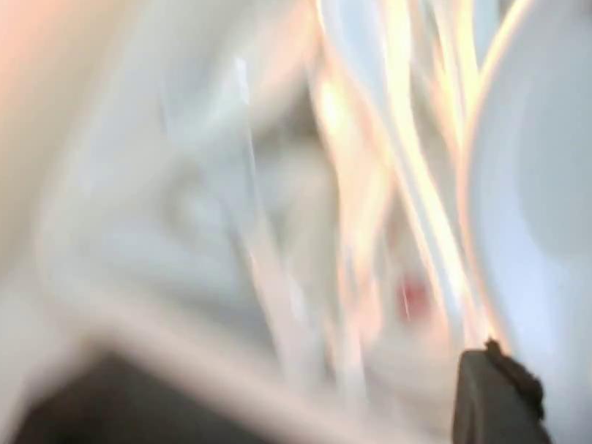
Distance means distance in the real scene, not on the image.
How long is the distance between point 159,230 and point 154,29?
0.098 metres

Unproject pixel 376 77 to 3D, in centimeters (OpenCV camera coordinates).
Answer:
(3.5, -6.2, 28.7)

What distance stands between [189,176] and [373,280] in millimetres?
103

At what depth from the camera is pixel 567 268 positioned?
11.2cm

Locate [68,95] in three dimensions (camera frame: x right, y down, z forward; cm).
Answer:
(-13.2, -7.3, 39.0)

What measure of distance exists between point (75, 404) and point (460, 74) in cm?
24.7

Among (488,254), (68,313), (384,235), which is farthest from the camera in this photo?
(68,313)

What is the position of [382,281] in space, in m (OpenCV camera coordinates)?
(0.039, 0.027, 0.296)

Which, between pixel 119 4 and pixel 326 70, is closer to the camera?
pixel 326 70

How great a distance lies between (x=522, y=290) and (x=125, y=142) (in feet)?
0.816

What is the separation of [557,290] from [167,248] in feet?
0.803

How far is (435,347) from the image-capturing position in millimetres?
300

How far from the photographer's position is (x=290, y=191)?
324mm

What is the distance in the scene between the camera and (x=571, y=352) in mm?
110

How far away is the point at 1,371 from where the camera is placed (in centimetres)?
37.2

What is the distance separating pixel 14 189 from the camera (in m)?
0.383

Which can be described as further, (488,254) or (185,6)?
(185,6)

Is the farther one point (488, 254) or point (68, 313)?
point (68, 313)

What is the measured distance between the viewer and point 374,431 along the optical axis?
298 mm

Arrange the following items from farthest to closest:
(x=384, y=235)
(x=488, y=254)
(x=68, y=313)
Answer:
(x=68, y=313) > (x=384, y=235) > (x=488, y=254)

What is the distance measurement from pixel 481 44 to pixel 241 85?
0.110 metres

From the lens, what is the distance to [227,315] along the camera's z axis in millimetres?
324

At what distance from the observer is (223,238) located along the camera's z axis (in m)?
0.328
